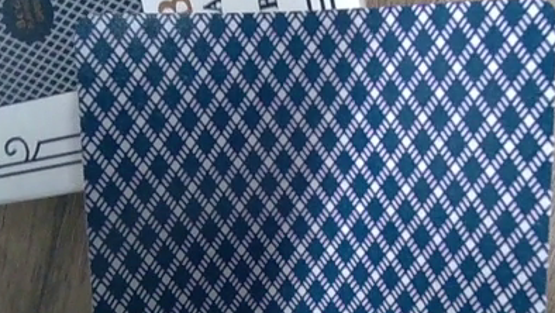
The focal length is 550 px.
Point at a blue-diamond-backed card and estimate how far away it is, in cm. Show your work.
Location: (317, 188)
Edges: (91, 256), (547, 236)
Size in the image = √((547 − 91)² + (256 − 236)²) = 456 px
Actual size ≈ 5.5 cm
Distance = focal length × actual size ÷ size in the image = 550 × 5.5 ÷ 456 = 6.6 cm
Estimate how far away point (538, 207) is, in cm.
6.5
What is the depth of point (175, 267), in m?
0.068
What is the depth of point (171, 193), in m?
0.067
